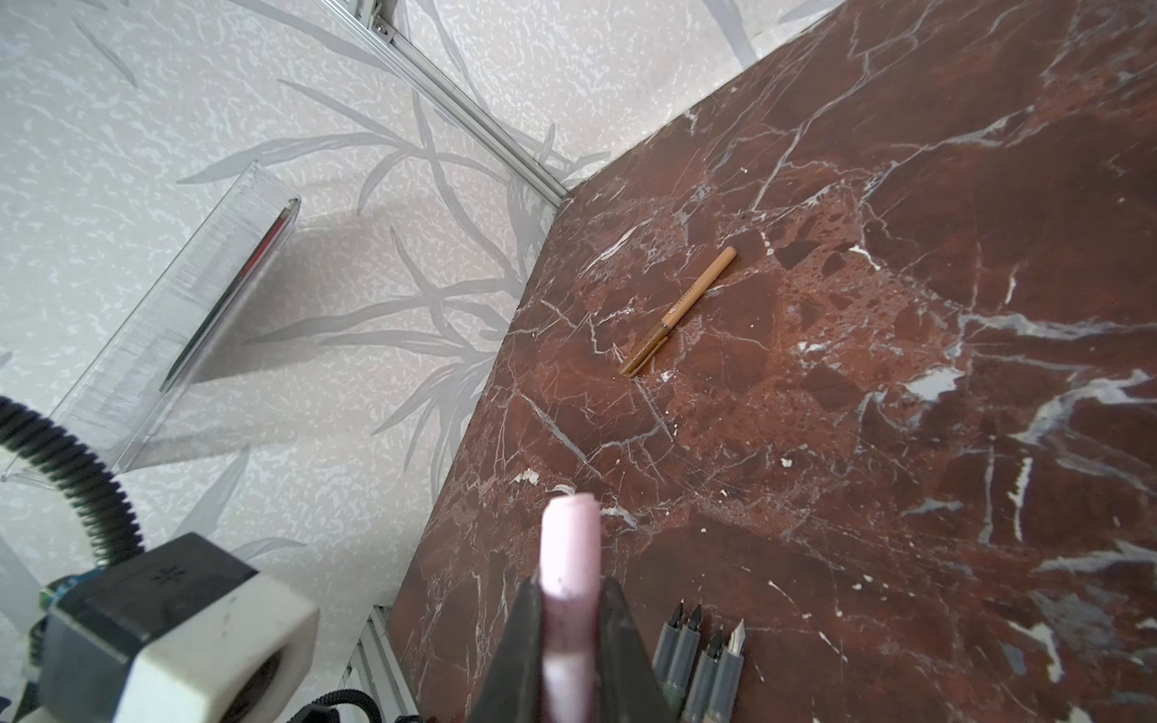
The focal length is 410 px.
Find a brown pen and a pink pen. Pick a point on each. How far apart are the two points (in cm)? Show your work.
Brown pen: at (645, 350), depth ≈ 36.9 cm
Pink pen: at (568, 566), depth ≈ 8.2 cm
Offset across the image ≈ 8.8 cm
Depth offset = 36.9 - 8.2 = 28.7 cm
Total distance = sqrt(offset across the image^2 + depth offset^2) = sqrt(8.8^2 + 28.7^2) = 30.0 cm
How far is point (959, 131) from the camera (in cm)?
24.6
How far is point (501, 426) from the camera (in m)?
0.542
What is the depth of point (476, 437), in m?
0.591
